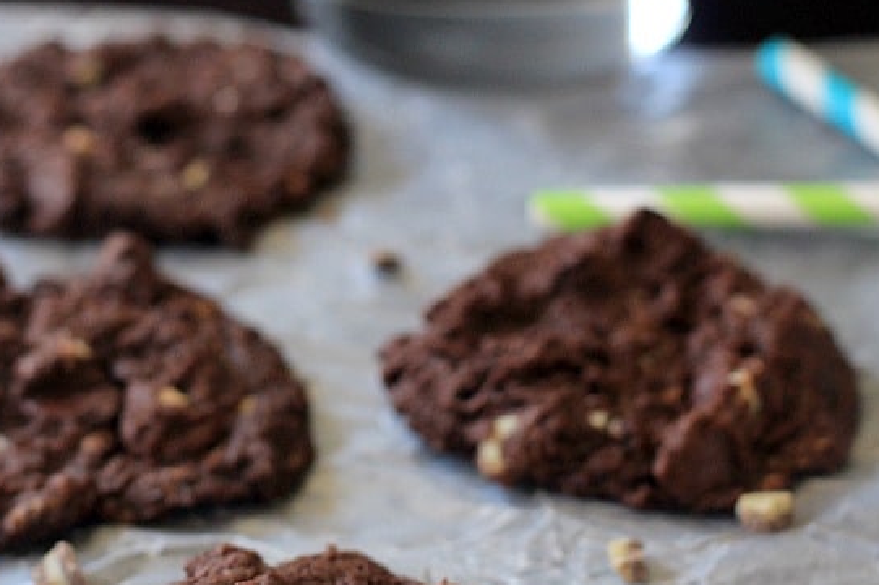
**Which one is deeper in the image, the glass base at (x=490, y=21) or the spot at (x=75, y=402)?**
Looks like the glass base at (x=490, y=21).

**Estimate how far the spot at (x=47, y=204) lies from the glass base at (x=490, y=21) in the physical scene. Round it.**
About 8cm.

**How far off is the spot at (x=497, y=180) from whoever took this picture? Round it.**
42cm.

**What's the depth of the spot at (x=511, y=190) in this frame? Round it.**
The spot at (x=511, y=190) sits about 42cm away.

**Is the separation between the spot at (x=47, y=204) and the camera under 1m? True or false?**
True.

